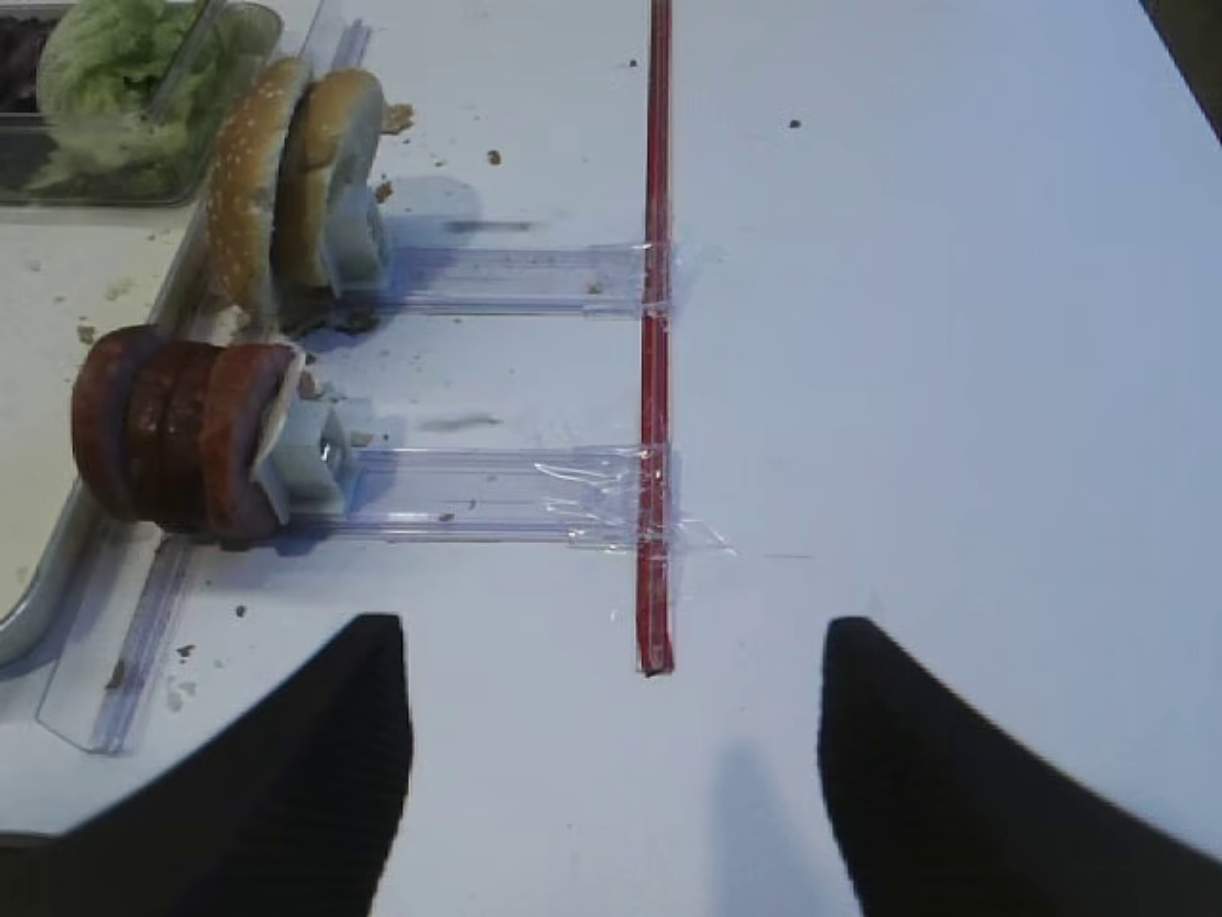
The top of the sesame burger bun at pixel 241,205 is 10 cm above the tabletop.
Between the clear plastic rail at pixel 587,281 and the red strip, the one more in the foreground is the red strip.
